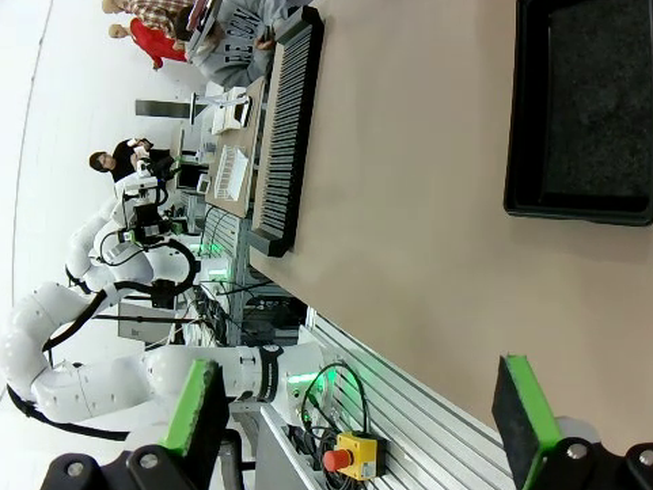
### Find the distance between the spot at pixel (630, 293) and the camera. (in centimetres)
28.5cm

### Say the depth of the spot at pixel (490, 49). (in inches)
17.1in

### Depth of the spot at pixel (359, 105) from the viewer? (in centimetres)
70.5cm

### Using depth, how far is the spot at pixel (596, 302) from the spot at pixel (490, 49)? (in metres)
0.268m

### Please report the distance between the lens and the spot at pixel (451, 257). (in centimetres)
47.8cm

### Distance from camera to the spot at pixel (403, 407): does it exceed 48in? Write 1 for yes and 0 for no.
0

